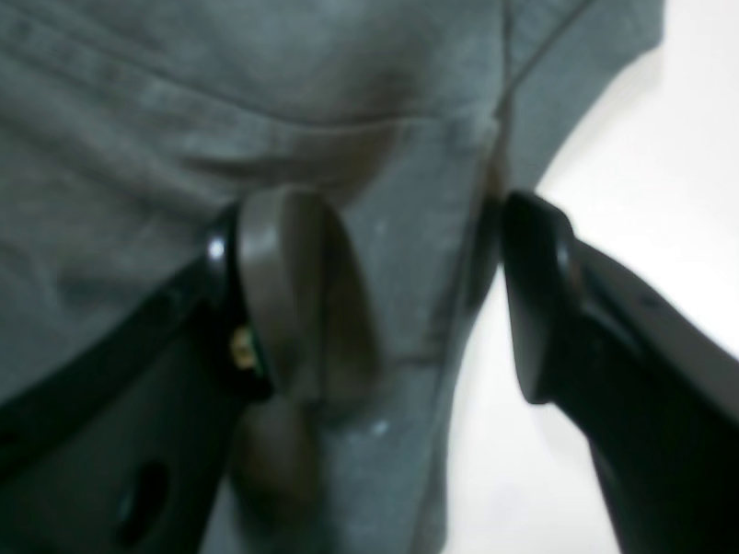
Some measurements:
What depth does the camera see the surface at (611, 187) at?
about 11.5 centimeters

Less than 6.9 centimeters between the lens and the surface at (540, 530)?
no

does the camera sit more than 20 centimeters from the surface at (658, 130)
no

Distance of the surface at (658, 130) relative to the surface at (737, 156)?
about 2.1 centimeters

